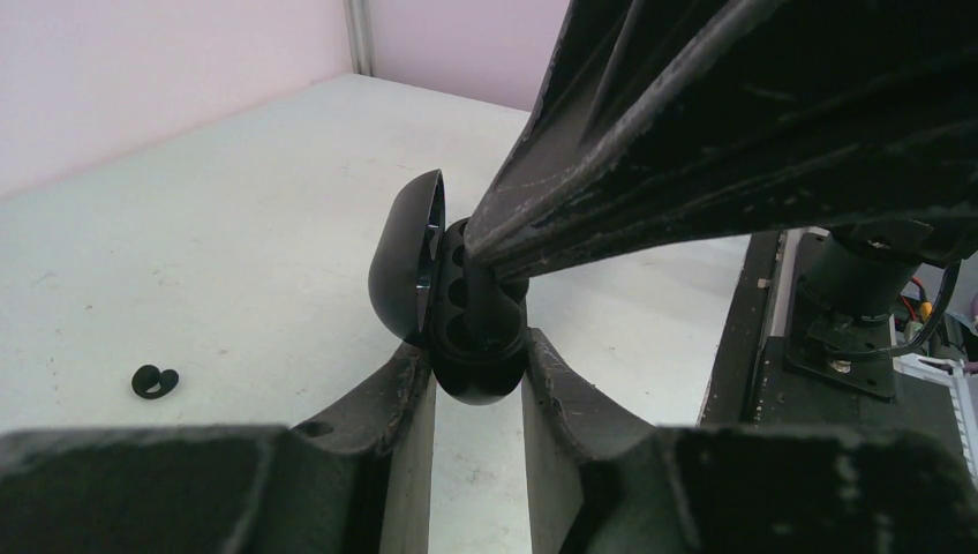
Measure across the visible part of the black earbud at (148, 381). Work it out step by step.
True size ≈ 2.7 cm
Endpoints: (133, 378), (175, 387)
Size in the image = √((175 - 133)² + (387 - 378)²) = 43 px
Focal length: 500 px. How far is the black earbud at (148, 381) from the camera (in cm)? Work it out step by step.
Distance = focal length × true size / size in the image = 500 × 2.7 / 43 = 31.4 cm
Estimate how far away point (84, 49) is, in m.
0.540
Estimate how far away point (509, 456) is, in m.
0.307
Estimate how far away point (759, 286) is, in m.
0.464
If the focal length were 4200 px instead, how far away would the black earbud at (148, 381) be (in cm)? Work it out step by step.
Distance = focal length × true size / size in the image = 4200 × 2.7 / 43 = 263.7 cm
